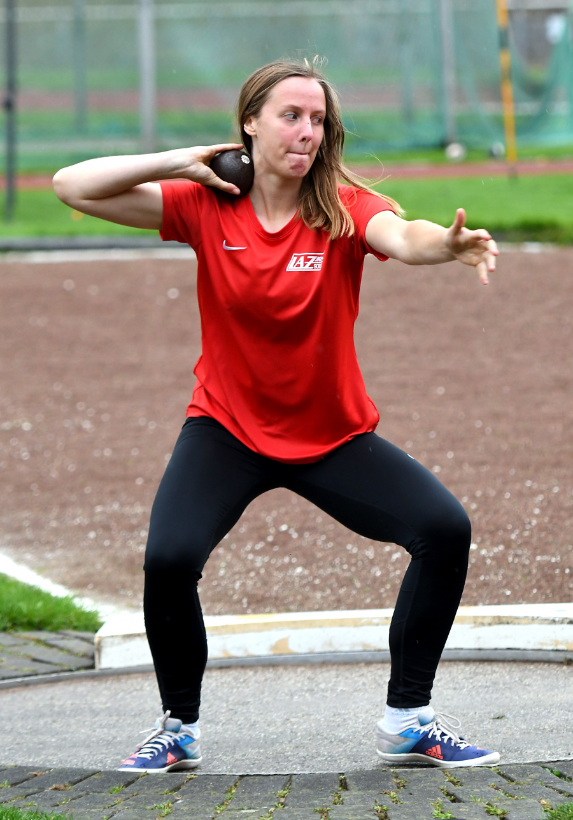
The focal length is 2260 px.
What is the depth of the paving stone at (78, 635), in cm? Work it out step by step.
Edge pixels: (57, 631), (94, 641)
Real span ≈ 16.9 cm
Span in pixels = √((94 - 57)² + (641 - 631)²) = 38 px
Depth = focal length · real span / span in pixels = 2260 · 16.9 / 38 = 1005.1 cm
